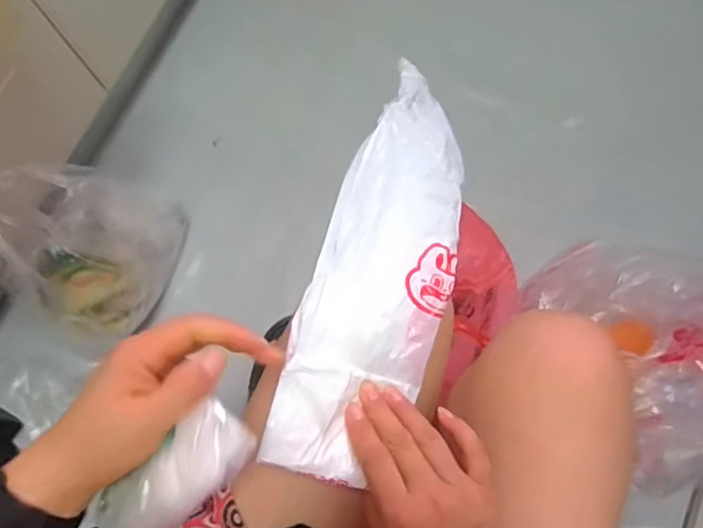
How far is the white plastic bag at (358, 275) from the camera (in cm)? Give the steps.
Edge pixels: (416, 65), (281, 467)
Real span ≈ 34.4 cm
Apparent span = √((416 - 281)² + (467 - 65)²) = 424 px
Focal length ≈ 570 px
Distance from the camera = focal length × real span / apparent span = 570 × 34.4 / 424 = 46.2 cm
